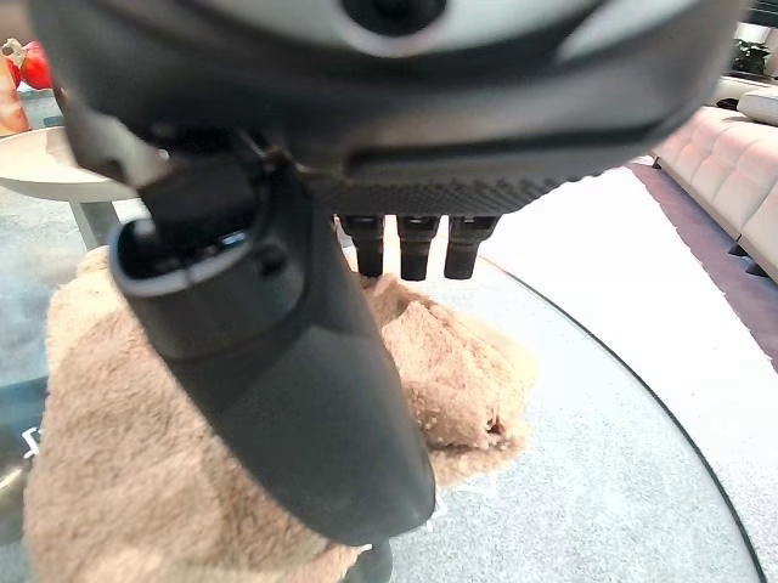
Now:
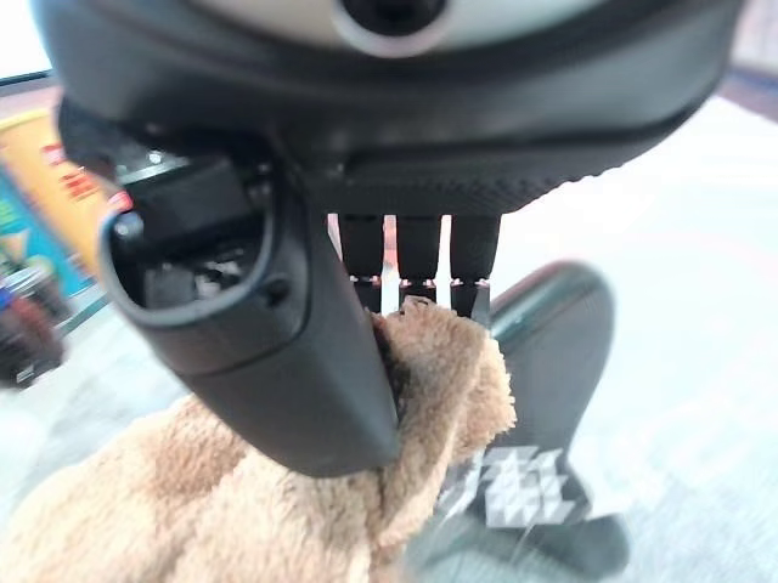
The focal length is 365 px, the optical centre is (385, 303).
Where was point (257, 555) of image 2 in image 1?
out of view
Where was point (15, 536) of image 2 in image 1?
out of view
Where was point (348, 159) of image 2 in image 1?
on the gripper
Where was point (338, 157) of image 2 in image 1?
on the gripper
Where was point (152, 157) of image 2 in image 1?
moved
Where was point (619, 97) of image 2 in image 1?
on the gripper
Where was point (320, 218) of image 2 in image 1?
on the gripper
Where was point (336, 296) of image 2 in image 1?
on the gripper
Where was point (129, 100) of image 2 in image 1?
on the gripper
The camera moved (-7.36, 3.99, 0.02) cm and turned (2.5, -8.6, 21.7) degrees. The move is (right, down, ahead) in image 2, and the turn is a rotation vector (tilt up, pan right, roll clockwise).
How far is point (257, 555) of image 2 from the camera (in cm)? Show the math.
In image 1: out of view, so can't triangulate
Estimated depth ≈ 9.0 cm
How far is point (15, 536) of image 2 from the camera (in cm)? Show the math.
In image 1: out of view, so can't triangulate
Estimated depth ≈ 9.7 cm
